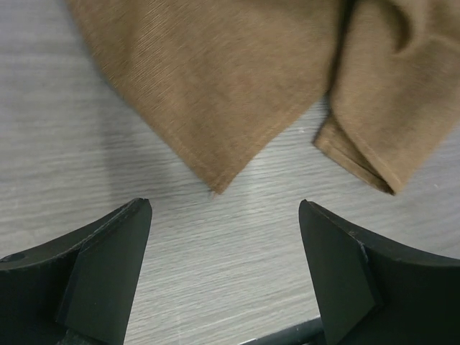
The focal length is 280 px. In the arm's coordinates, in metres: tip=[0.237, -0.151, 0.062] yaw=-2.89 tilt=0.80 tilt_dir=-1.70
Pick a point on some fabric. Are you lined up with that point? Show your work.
Fabric: at (219, 75)
Going straight down, the gripper lands at: (198, 189)
Gap right in the image ≈ 0.014 m
Gap up in the image ≈ 0.077 m
Image right, in the arm's axes = (cos(yaw), sin(yaw)) = (cos(-2.89), sin(-2.89)) = (-0.969, -0.249)
Image up, in the arm's axes = (-sin(yaw), cos(yaw)) = (0.249, -0.969)
Move = gap right * image right + gap up * image up = 0.014 * (-0.969, -0.249) + 0.077 * (0.249, -0.969) = (0.006, -0.078) m
New position = tip + move = (0.237, -0.151) + (0.006, -0.078) = (0.243, -0.229) m
Length of the move = sqrt(0.006^2 + (-0.078)^2) = 0.078 m
Lined up (within 0.02 m)? 0.078 >= 0.02, so no
